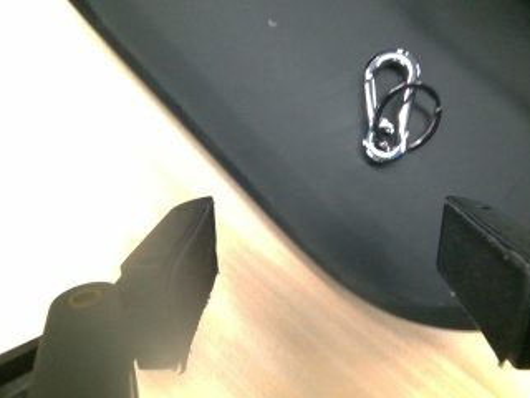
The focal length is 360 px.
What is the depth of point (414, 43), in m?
0.160
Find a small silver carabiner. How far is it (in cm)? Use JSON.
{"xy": [380, 151], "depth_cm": 15.6}
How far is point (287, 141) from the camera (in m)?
0.161
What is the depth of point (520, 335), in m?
0.069
